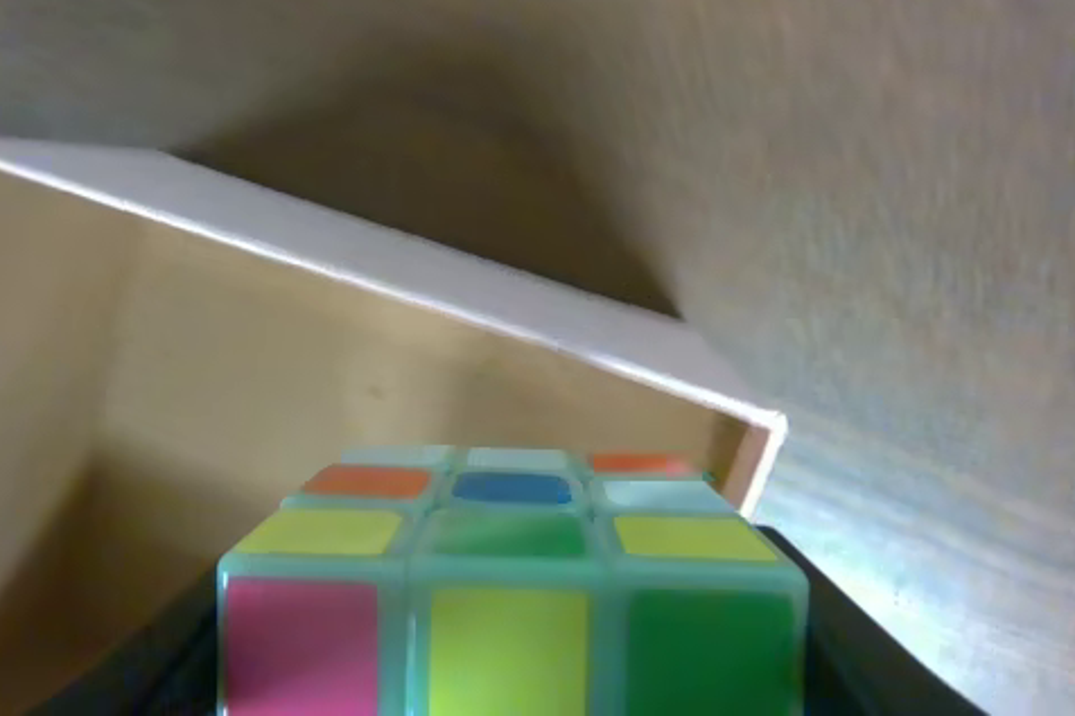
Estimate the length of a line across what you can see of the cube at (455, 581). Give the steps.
True size ≈ 5.4 cm
Endpoints: (217, 581), (805, 581)
Size in the image = 805 - 217 = 588 px
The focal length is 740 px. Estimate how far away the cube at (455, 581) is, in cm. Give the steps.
Depth = focal length × true size / size in the image = 740 × 5.4 / 588 = 6.8 cm
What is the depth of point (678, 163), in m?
0.235
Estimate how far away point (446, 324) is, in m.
0.247
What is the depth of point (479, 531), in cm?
7.6
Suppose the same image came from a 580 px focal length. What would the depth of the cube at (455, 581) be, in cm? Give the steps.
Depth = focal length × true size / size in the image = 580 × 5.4 / 588 = 5.3 cm
